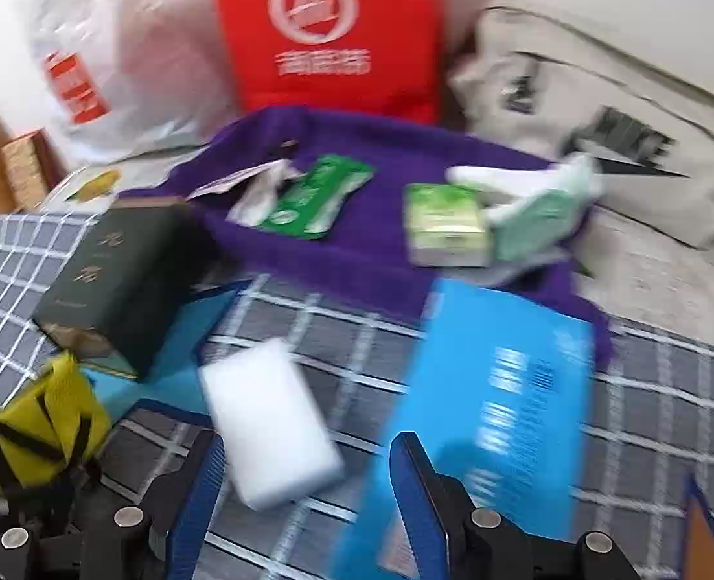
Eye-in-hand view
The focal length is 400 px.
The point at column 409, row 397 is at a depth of 0.165 m.
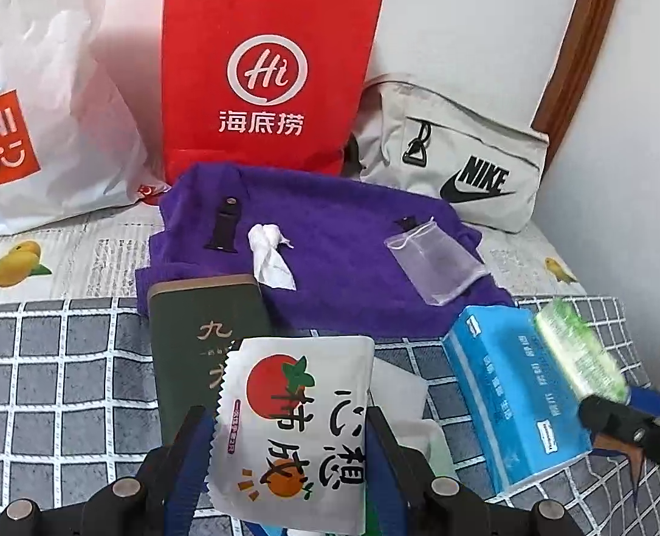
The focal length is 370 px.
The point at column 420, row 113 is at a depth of 0.463 m.
